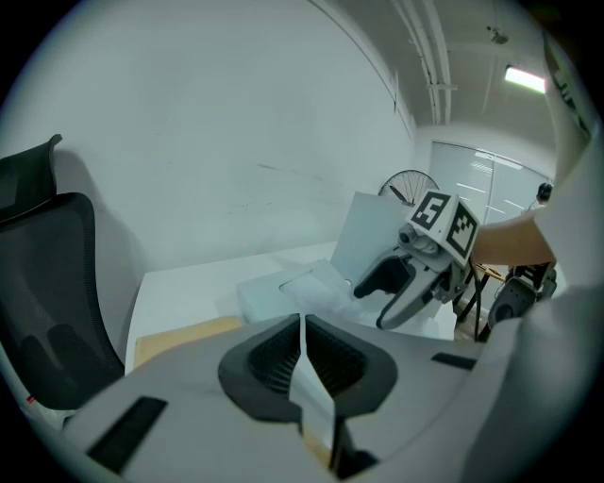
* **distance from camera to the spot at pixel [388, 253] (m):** 0.231
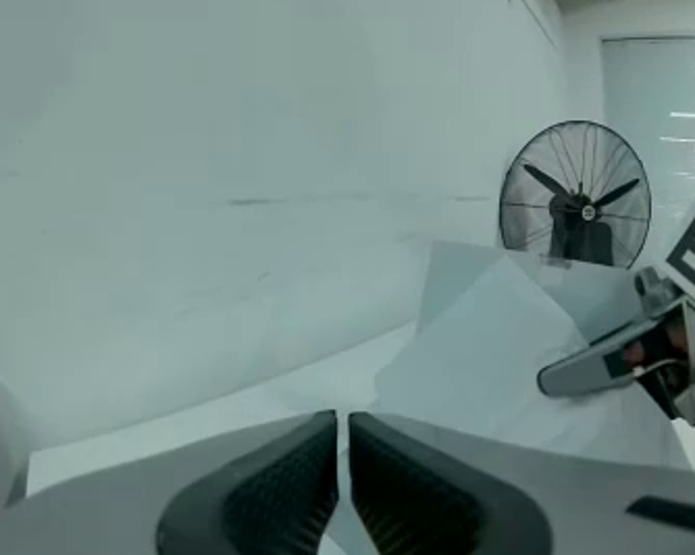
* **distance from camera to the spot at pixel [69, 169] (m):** 0.317
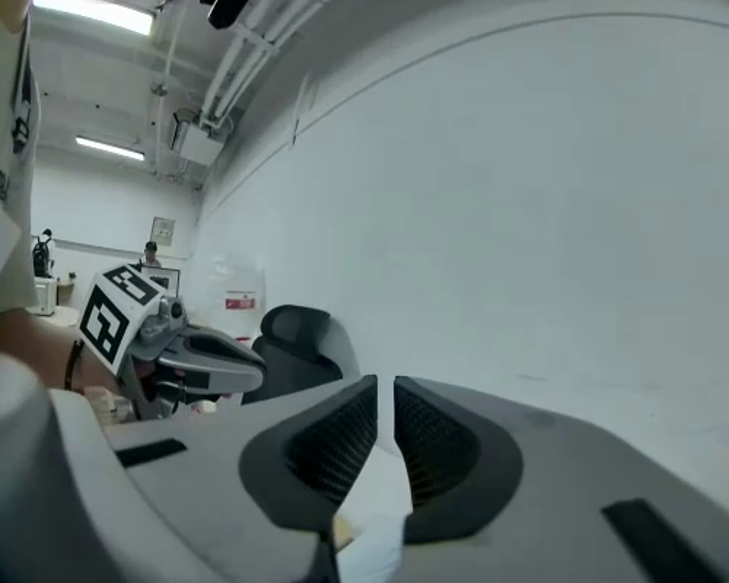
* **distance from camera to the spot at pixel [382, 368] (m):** 0.683
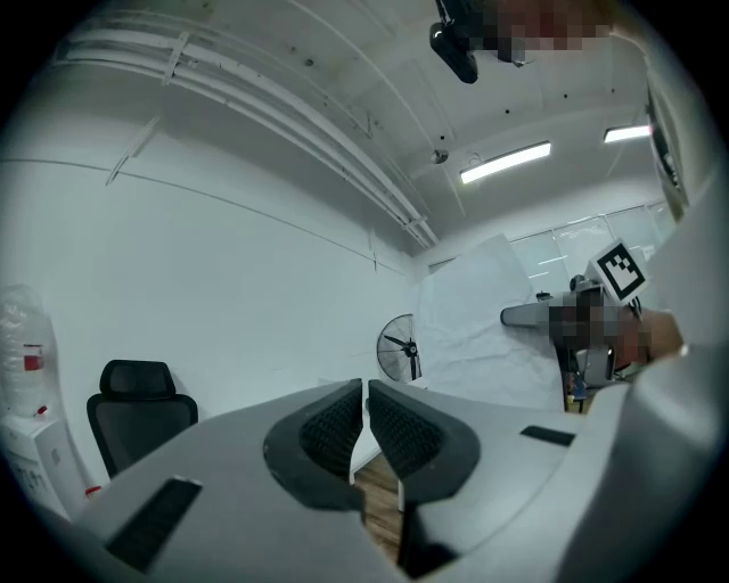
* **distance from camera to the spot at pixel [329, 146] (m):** 1.210
